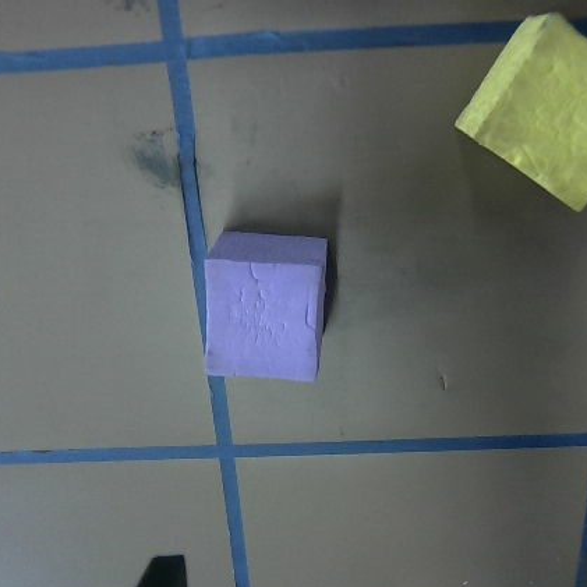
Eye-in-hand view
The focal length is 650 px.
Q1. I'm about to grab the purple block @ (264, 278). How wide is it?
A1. 5.6 cm.

